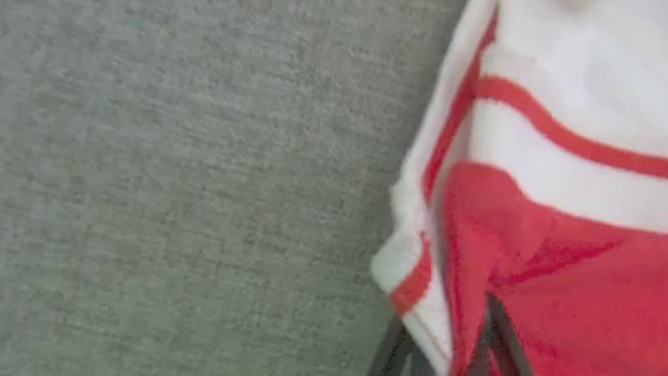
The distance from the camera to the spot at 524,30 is 113 mm.
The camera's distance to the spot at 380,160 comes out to 116 mm.
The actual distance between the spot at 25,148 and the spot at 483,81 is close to 77 mm.
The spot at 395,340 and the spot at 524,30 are 60 mm apart.
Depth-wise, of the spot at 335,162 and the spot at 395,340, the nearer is the spot at 395,340.
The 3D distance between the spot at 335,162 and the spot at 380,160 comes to 8 mm.
